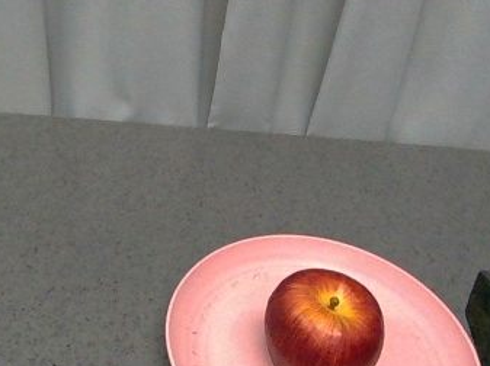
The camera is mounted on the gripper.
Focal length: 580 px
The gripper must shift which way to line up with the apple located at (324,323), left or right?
right
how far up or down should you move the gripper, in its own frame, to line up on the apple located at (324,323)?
19.6 cm down
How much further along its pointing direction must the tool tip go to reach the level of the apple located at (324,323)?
approx. 19.7 cm
